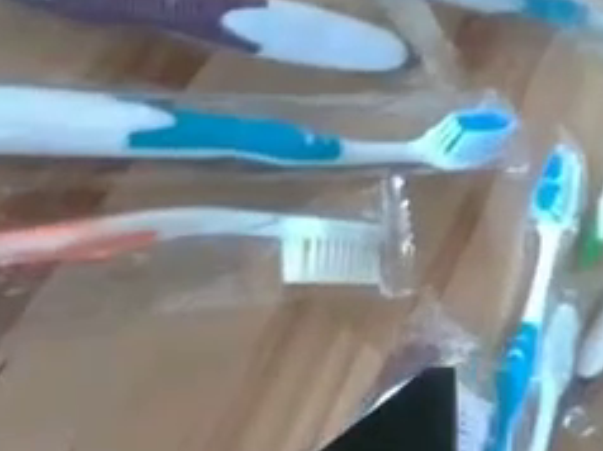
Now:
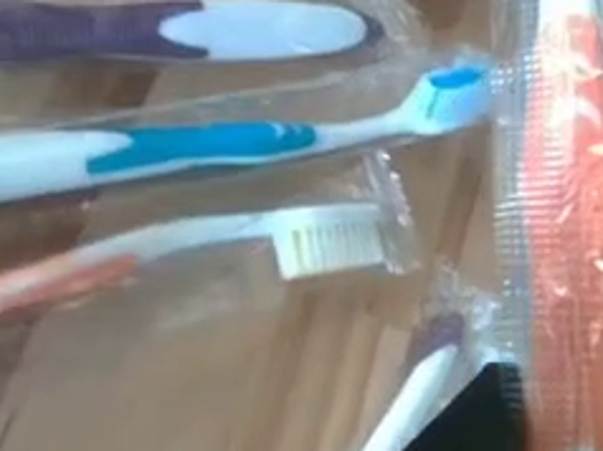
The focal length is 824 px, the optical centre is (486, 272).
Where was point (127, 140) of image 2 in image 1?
[170, 120]
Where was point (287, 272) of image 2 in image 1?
[289, 276]
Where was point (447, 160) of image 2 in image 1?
[452, 198]
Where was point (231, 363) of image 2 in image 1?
[217, 355]
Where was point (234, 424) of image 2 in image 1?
[207, 416]
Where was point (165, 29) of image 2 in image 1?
[228, 18]
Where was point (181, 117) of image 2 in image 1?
[220, 108]
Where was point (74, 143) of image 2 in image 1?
[120, 113]
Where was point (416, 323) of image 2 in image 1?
[393, 348]
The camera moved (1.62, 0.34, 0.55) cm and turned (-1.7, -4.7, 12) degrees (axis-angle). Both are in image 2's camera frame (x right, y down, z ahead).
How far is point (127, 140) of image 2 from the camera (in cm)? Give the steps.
Match in image 1: (170, 120)
Lens distortion: small
Corrected for the turn = (170, 120) rotated by (1.7, 4.7, -12) degrees = (217, 160)
Shift in x = 217 − 127 = 90 px
Pixels from centre = 217 − 486 = -269 px
Depth = (focal length × move right − pixels from centre × move ahead) / shift = (824 × 1.62 − (-269) × 0.55) / 90 = (1334.88 − (-147.95)) / 90 = 1482.83 / 90 = 16.5 cm
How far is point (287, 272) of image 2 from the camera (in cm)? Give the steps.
Match in image 1: (289, 276)
Lens distortion: small
Corrected for the turn = (289, 276) rotated by (1.7, 4.7, -12) degrees = (361, 285)
Shift in x = 361 − 287 = 74 px
Pixels from centre = 361 − 486 = -125 px
Depth = (focal length × move right − pixels from centre × move ahead) / shift = (824 × 1.62 − (-125) × 0.55) / 74 = (1334.88 − (-68.75)) / 74 = 1403.63 / 74 = 19.0 cm
